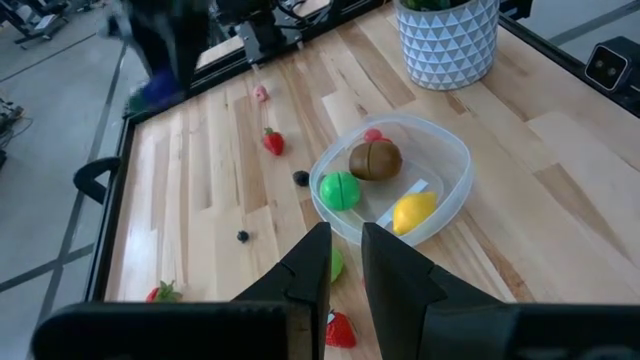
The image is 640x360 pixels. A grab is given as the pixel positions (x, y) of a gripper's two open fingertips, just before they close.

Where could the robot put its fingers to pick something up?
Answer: [[161, 279], [173, 313]]

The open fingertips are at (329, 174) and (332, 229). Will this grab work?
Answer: Yes

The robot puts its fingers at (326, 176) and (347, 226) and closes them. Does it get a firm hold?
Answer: Yes

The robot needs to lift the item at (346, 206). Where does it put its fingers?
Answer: [[319, 221], [361, 171]]

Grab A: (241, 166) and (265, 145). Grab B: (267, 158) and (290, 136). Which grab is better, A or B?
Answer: B

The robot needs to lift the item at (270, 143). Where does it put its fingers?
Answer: [[263, 155], [285, 134]]

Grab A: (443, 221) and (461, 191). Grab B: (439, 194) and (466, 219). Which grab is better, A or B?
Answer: B

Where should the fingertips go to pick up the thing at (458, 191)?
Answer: [[431, 190], [462, 214]]

